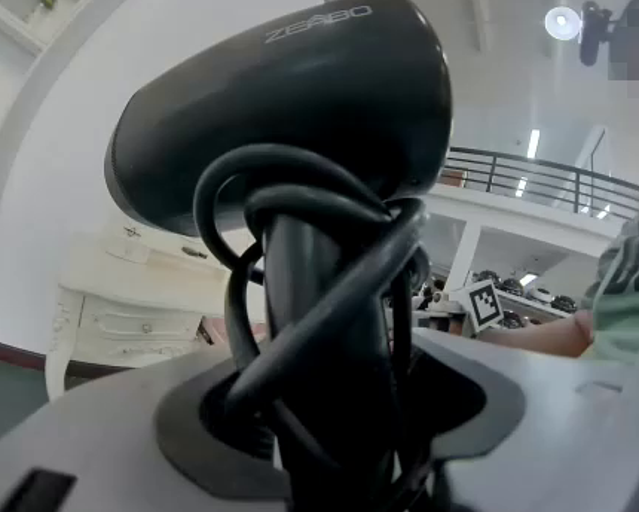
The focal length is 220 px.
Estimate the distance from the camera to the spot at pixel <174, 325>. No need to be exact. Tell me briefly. 0.73 meters.
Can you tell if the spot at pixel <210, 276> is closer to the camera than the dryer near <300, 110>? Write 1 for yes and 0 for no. 0
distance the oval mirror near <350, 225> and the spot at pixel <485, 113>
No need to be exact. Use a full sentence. I can't answer that: there isn't an oval mirror in the photo.
